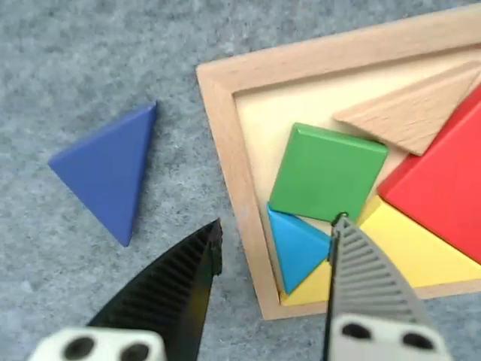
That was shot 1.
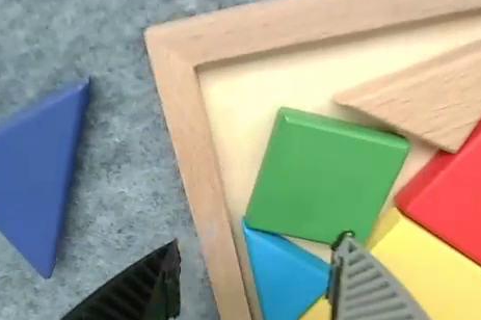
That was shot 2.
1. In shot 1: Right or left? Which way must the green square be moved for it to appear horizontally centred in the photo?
Left.
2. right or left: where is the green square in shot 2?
Right.
